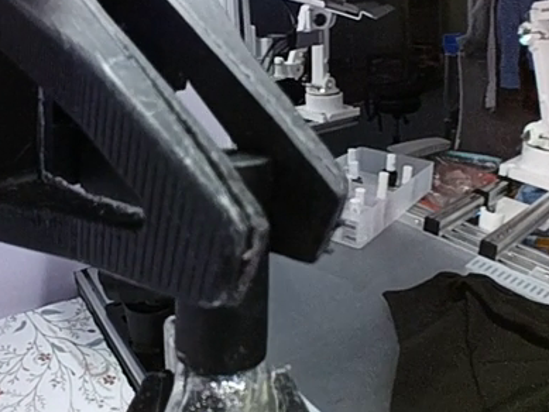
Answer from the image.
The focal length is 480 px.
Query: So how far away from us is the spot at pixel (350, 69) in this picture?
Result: 367.0 cm.
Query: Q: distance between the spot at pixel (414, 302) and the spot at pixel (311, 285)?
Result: 14.3 cm.
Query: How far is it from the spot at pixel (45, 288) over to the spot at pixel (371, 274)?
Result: 46.8 cm.
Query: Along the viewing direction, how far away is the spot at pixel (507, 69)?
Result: 136.7 cm.
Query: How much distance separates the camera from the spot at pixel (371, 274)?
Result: 65.6 cm.
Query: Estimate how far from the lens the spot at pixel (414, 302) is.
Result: 56.6 cm.
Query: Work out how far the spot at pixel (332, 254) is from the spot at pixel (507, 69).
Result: 104.6 cm.
